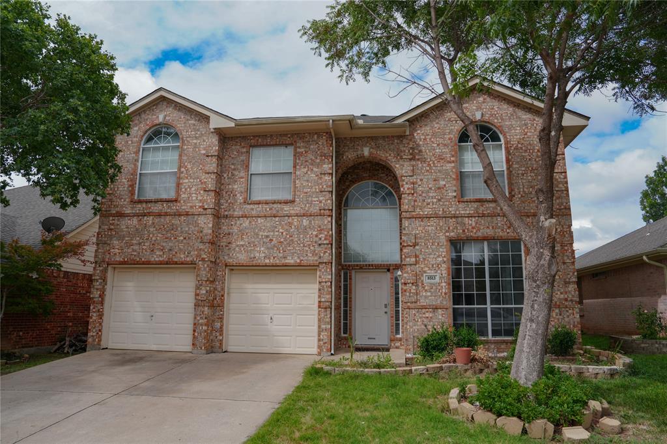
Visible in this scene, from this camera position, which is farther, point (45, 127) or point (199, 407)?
point (45, 127)

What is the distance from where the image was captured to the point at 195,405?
696 centimetres

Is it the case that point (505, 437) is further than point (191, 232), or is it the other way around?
point (191, 232)

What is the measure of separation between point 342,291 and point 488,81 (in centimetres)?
670

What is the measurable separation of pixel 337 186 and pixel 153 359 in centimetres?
654

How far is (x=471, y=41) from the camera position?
9.41 m

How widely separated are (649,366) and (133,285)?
12532mm

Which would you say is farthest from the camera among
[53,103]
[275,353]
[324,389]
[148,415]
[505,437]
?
[275,353]

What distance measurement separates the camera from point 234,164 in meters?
12.2

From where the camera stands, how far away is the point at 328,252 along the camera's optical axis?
11344 millimetres

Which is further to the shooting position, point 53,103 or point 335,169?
point 335,169

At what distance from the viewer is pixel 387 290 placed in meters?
12.4

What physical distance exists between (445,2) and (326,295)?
7.37 m

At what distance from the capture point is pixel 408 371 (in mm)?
8766

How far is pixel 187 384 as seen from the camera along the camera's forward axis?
8.23 metres

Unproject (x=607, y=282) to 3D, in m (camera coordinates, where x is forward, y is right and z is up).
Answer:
(16.42, 10.19, -2.24)

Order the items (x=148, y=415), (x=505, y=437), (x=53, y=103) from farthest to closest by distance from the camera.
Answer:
(x=53, y=103), (x=148, y=415), (x=505, y=437)

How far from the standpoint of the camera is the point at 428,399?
712 centimetres

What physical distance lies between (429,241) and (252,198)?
4.89m

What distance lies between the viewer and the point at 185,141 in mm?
12289

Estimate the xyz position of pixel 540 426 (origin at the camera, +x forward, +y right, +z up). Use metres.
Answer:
(5.61, 2.63, -2.60)

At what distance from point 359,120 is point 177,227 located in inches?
231

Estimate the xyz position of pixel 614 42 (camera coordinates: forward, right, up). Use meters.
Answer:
(8.90, 5.67, 3.62)
